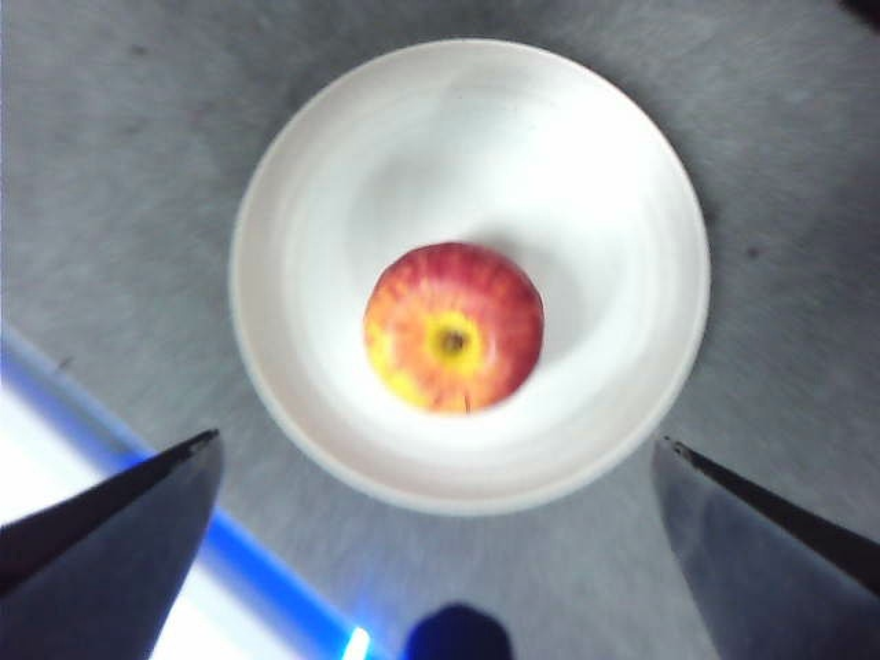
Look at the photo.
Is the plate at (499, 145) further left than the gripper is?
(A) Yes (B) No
(B) No
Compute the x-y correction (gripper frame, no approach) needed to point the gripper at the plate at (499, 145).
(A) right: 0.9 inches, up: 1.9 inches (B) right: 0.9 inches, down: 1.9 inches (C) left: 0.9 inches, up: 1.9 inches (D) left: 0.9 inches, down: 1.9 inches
(A) right: 0.9 inches, up: 1.9 inches
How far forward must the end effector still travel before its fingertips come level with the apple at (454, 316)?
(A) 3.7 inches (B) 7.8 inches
(A) 3.7 inches
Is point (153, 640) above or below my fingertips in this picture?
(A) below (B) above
(A) below
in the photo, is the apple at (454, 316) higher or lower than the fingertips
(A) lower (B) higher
(B) higher
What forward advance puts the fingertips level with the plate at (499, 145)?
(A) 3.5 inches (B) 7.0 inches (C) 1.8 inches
(B) 7.0 inches
